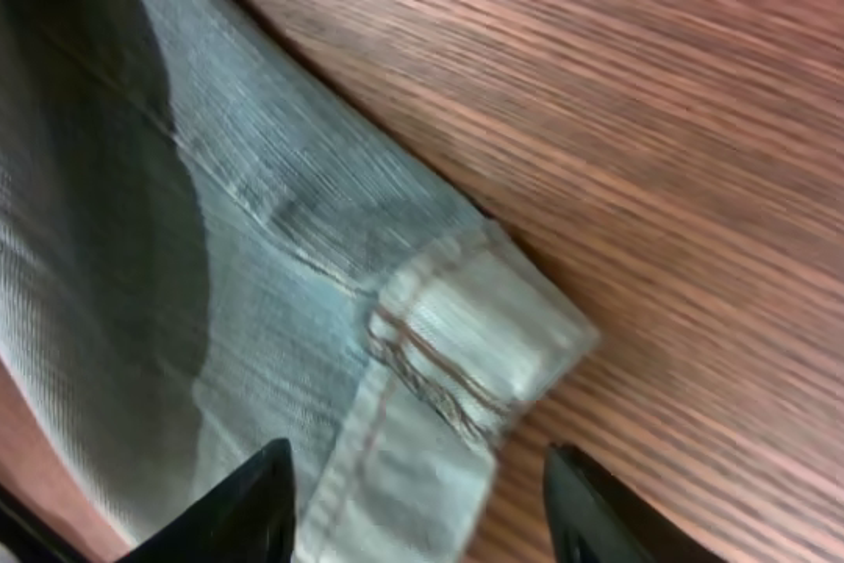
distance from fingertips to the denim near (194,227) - 9 centimeters
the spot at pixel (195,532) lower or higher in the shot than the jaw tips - lower
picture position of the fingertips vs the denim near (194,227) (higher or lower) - lower
